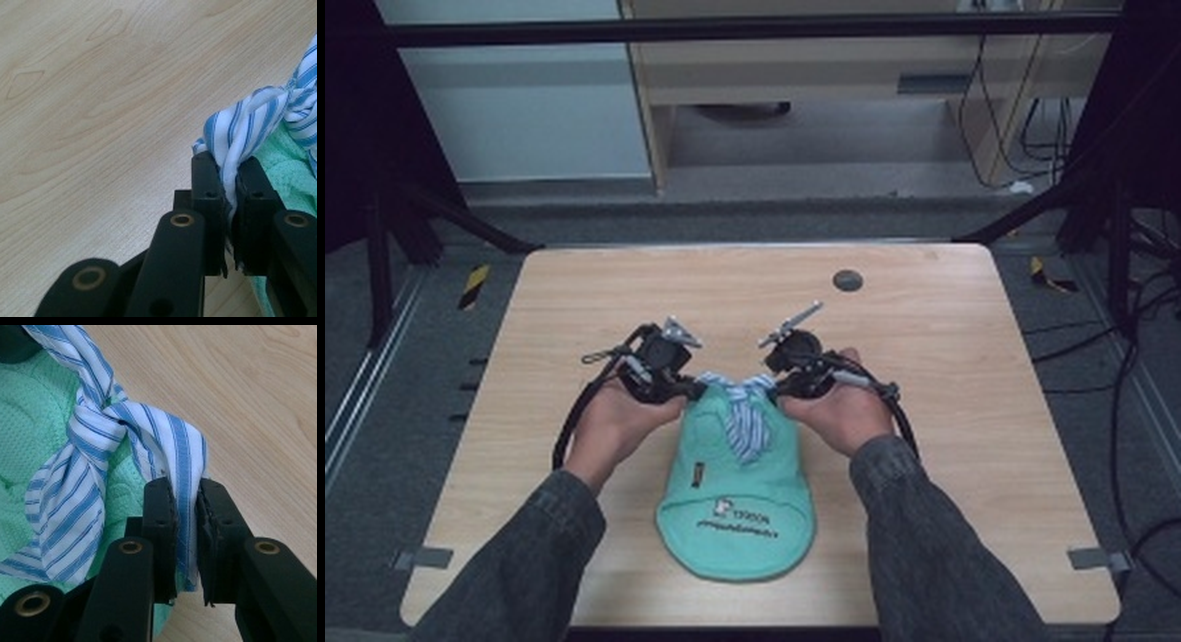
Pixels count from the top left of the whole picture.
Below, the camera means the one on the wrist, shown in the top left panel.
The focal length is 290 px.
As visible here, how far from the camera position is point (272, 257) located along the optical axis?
71mm

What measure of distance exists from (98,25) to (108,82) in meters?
0.050

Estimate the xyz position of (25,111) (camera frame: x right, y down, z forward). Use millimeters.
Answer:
(-88, -31, 203)

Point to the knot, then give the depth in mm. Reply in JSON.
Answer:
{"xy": [309, 105], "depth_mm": 87}

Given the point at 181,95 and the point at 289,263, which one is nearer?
the point at 289,263

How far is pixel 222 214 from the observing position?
0.078 metres

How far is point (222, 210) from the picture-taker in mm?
78

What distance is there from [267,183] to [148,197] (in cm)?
10.5

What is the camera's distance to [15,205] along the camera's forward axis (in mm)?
183

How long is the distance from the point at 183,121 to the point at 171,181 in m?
0.040

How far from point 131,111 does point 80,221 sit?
0.249 feet

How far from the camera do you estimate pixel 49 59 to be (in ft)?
0.699

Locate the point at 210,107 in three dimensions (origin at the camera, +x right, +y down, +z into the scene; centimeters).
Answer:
(3.5, -3.4, 18.8)

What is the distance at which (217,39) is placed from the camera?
0.203 meters

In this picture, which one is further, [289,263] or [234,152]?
[234,152]

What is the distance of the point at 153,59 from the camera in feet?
0.668

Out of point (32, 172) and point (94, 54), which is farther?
point (94, 54)

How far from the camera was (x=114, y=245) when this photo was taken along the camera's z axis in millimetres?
169
